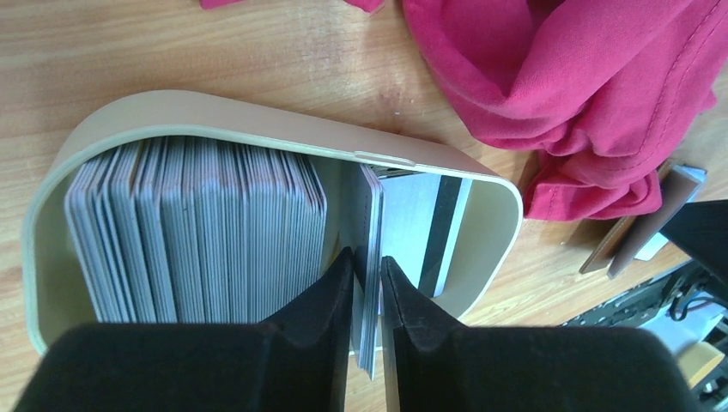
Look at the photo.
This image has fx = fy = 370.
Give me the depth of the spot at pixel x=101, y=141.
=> 8.7cm
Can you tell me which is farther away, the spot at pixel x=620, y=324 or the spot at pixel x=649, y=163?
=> the spot at pixel x=620, y=324
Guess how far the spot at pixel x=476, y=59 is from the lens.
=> 13.0cm
